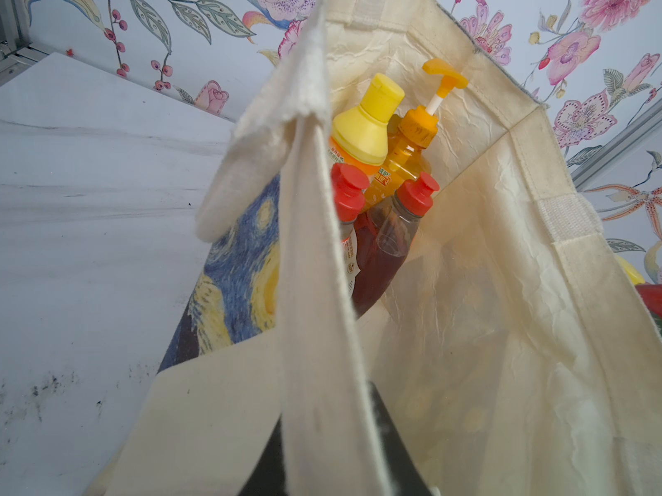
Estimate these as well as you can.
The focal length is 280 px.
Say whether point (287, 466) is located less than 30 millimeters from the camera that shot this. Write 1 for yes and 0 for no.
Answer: 0
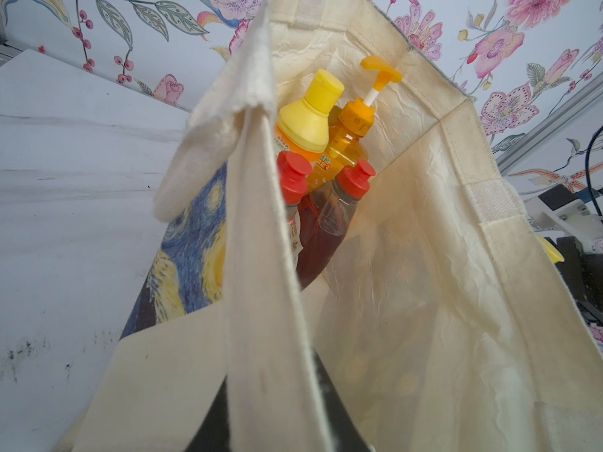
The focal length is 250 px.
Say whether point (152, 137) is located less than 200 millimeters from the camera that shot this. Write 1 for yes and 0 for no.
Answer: 0
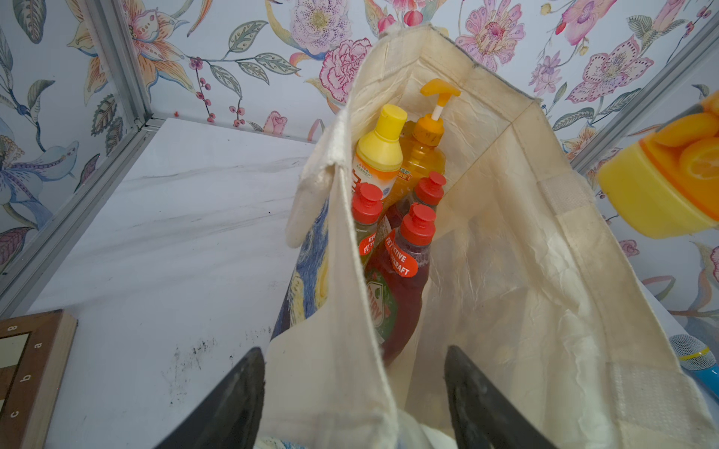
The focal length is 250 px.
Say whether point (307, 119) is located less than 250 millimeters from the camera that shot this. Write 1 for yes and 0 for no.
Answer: 0
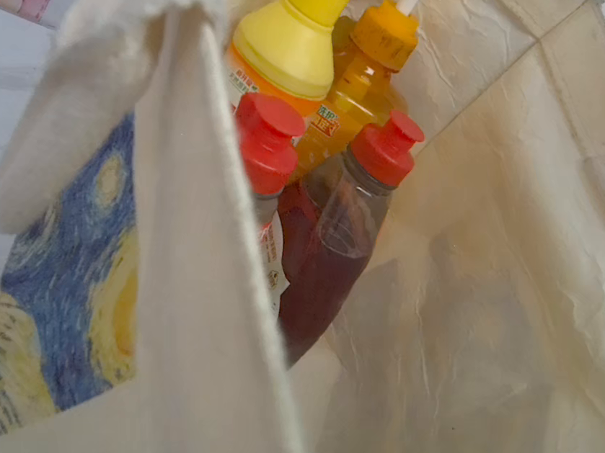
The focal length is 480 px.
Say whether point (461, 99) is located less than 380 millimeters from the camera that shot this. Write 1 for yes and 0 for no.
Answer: 1
